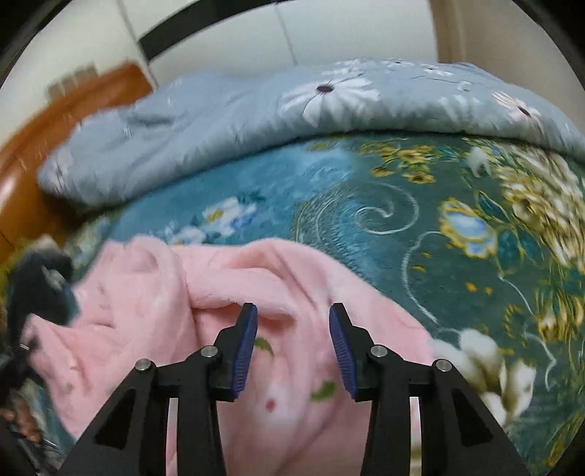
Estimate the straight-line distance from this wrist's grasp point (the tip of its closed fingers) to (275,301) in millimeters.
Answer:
15

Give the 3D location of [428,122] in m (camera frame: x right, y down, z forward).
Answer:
(0.237, -0.224, 0.286)

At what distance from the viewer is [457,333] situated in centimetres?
13.3

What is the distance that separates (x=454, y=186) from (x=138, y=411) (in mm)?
340

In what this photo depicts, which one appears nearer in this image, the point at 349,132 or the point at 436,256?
the point at 436,256

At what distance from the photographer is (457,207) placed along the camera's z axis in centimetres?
20.4

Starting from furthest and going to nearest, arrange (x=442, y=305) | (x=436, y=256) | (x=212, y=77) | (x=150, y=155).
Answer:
1. (x=212, y=77)
2. (x=150, y=155)
3. (x=436, y=256)
4. (x=442, y=305)

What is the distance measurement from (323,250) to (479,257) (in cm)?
16.4

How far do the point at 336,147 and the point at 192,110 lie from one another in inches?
26.86

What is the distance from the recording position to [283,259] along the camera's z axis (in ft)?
0.523

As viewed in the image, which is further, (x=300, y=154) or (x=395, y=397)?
(x=300, y=154)

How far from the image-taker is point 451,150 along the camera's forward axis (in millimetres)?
265

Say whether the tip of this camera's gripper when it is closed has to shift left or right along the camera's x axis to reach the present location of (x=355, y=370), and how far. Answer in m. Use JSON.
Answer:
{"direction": "right", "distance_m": 0.022}

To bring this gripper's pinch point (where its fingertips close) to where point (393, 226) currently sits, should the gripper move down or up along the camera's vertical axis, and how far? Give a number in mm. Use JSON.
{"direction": "up", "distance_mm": 63}

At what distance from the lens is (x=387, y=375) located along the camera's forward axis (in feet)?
0.210

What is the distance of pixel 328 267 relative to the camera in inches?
5.94

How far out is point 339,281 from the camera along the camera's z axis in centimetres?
14.3

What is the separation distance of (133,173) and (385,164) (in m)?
0.600

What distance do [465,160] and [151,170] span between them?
0.647 m

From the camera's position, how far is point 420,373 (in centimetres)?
6.5

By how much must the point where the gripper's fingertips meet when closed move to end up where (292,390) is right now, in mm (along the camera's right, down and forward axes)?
(0, 42, -18)

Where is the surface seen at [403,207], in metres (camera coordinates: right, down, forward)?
(0.127, -0.051, 0.229)

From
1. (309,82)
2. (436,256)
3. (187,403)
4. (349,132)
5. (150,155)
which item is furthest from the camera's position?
(150,155)

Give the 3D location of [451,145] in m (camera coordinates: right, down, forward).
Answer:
(0.268, -0.178, 0.272)

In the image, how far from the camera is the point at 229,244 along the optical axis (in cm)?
27.7

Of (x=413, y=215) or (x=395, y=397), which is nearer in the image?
(x=395, y=397)

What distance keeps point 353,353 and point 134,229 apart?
494 millimetres
